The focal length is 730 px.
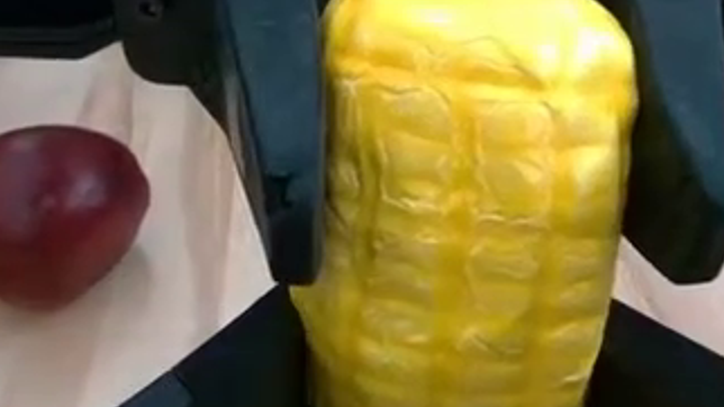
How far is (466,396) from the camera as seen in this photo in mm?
77

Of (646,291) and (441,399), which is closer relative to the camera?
(441,399)

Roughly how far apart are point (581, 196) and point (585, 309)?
0.013 meters

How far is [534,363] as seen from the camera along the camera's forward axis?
0.076 m

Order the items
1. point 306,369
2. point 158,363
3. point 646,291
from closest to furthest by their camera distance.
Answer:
1. point 306,369
2. point 158,363
3. point 646,291

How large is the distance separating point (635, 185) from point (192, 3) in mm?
77

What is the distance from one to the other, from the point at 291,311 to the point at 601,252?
39mm

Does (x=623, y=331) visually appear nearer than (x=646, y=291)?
Yes

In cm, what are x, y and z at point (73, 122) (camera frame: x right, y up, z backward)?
(-16.0, 4.5, -40.7)

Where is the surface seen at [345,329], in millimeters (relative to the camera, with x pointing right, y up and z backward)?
(-2, -13, -78)

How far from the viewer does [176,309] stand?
30.3 centimetres

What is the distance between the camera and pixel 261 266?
0.327 m

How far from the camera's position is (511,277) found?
7.2cm

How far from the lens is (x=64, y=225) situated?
0.897ft

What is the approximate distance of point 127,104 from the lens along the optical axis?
425 mm

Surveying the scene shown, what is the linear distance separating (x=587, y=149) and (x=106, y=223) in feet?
0.823

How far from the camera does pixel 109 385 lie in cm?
27.2

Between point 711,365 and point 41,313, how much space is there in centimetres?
27.7

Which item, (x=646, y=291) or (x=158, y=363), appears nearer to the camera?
(x=158, y=363)

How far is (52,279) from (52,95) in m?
0.184

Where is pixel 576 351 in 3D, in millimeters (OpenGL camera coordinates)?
(23, -16, -77)

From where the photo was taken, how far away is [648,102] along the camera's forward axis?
74 mm

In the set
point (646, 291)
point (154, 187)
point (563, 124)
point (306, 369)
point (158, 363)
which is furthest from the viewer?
point (154, 187)
